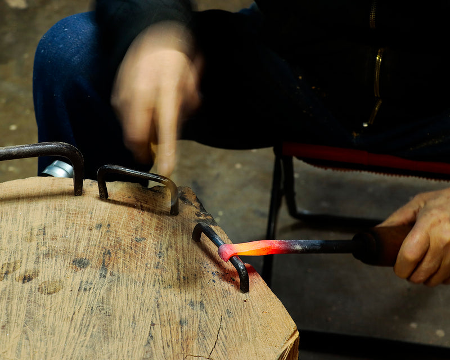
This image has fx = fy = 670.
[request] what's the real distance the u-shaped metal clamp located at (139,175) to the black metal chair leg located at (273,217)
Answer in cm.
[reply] 46.0
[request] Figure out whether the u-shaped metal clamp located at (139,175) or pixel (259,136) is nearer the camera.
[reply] u-shaped metal clamp located at (139,175)
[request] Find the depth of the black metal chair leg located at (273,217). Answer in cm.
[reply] 108.9
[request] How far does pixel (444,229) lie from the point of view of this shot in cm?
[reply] 73.7
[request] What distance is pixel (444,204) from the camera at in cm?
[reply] 76.0
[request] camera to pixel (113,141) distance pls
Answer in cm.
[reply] 88.1
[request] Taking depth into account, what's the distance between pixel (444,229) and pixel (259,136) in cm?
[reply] 32.8
